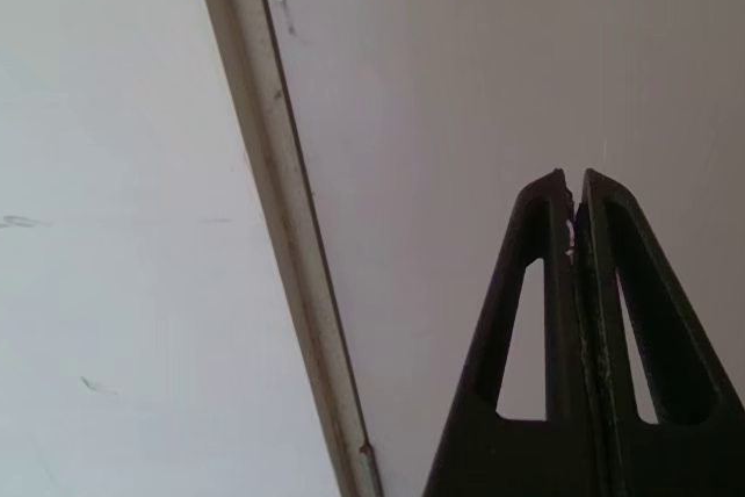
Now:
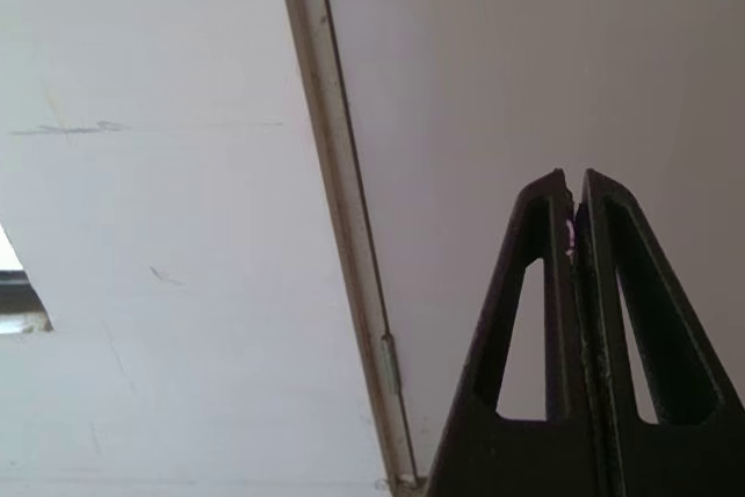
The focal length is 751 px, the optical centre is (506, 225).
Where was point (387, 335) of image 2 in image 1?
[365, 446]
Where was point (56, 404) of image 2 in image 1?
out of view
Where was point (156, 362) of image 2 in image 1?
[94, 477]
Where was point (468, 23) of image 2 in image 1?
[457, 98]
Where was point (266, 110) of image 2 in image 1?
[208, 204]
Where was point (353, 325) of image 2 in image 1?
[324, 439]
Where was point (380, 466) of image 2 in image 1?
out of view
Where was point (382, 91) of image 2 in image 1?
[352, 177]
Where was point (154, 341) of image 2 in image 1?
[90, 456]
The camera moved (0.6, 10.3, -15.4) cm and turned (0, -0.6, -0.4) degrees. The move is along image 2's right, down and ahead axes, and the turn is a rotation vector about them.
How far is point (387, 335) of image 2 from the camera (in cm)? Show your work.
Same point in image 1: (365, 446)
Lens distortion: small
Without the rotation = (365, 446) rotated by (0, 0.6, 0.4) degrees = (372, 445)
Disparity in y = 445 - 335 = 110 px
Pixels from centre = 445 - 225 = 220 px
Depth = (focal length * move down - pixels from centre * move ahead) / disparity = (751 * 10.3 - 220 * (-15.4)) / 110 = (7735.3 - (-3388)) / 110 = 11123.3 / 110 = 101.1 cm
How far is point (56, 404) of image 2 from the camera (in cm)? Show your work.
Same point in image 1: out of view, so can't triangulate
Estimated depth: about 109.7 cm
